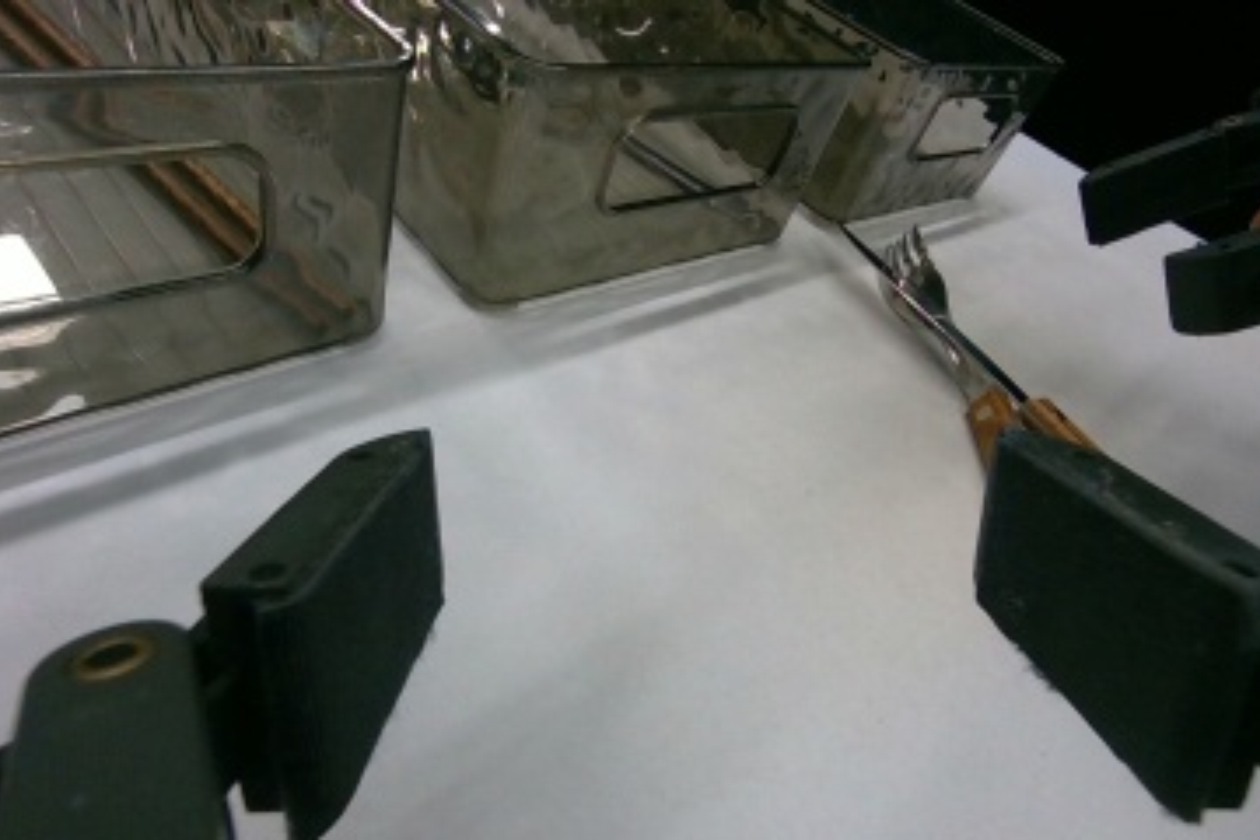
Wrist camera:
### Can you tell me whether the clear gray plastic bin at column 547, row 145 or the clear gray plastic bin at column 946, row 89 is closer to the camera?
The clear gray plastic bin at column 547, row 145.

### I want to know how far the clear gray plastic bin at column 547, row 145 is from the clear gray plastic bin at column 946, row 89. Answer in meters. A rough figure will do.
0.20 m.

